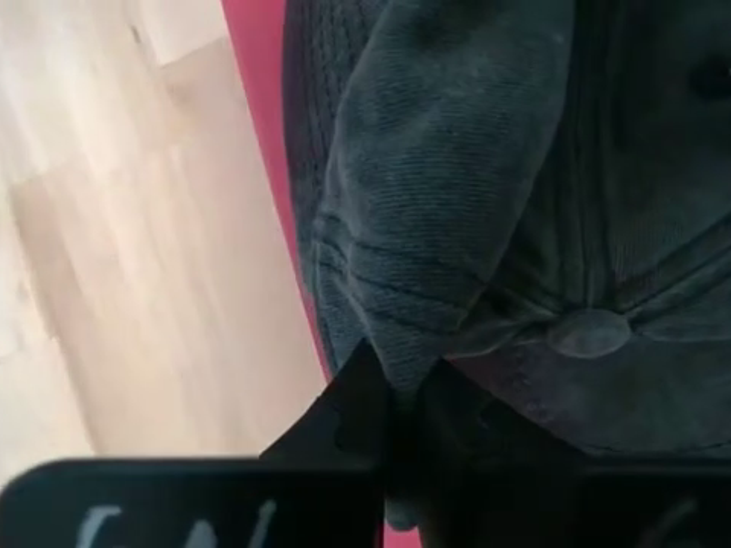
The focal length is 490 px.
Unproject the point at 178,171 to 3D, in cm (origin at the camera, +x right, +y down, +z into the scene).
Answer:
(-8.3, -4.5, 21.5)

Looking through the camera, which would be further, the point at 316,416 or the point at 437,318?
the point at 437,318

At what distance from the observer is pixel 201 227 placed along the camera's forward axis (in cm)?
21.3

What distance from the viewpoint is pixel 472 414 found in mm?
71

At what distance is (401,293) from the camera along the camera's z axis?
93 mm

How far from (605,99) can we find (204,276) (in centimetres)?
16.3

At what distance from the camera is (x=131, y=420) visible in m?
0.22

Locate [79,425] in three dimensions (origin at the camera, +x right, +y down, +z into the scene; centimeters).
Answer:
(-13.3, 7.0, 22.2)

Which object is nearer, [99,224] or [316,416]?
[316,416]

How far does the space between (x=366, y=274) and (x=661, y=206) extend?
3.70 inches

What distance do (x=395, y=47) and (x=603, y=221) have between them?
7.6 cm

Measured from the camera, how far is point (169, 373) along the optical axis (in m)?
0.21

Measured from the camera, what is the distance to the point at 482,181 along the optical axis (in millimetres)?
96

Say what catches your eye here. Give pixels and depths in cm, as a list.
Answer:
- top button (590, 331): 13.8 cm

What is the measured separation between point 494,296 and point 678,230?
5.5cm

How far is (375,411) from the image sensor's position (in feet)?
0.23

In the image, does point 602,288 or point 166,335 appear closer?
point 602,288

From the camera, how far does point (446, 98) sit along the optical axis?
0.10m
